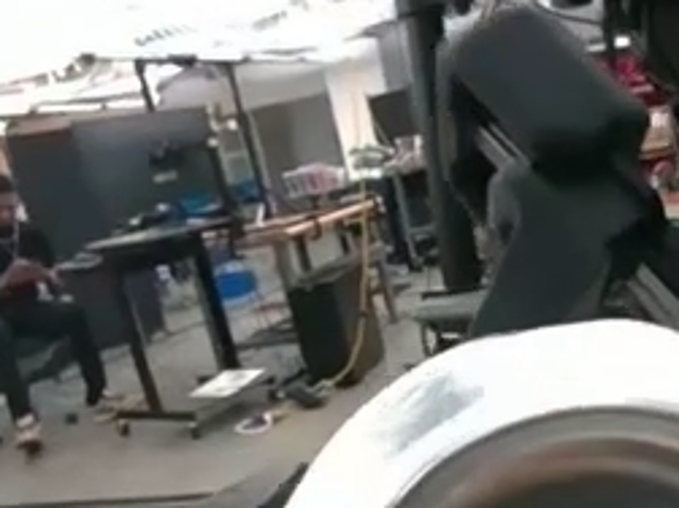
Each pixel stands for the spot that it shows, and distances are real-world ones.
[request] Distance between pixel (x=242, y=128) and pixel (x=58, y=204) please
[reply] 44.2 inches or so.
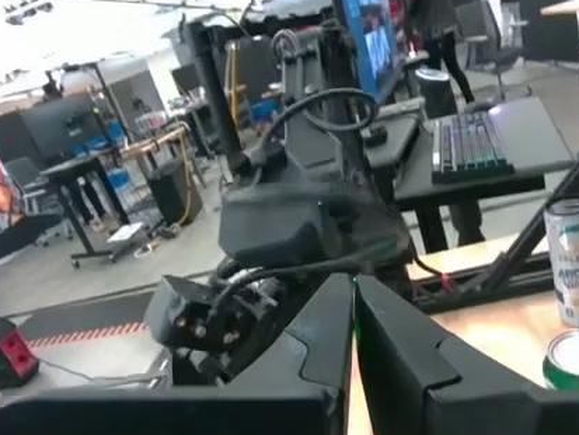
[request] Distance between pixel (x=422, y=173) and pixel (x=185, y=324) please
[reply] 32.5 inches or so.
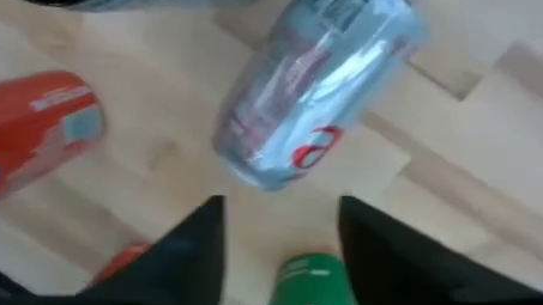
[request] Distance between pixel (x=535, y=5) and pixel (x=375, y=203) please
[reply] 5.7 inches or so.
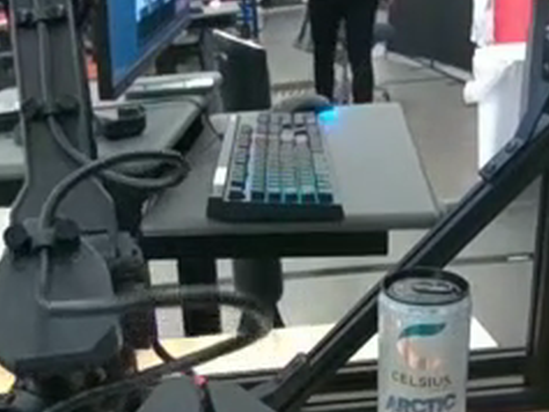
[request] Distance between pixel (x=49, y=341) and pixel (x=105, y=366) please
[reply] 2.2 inches or so.
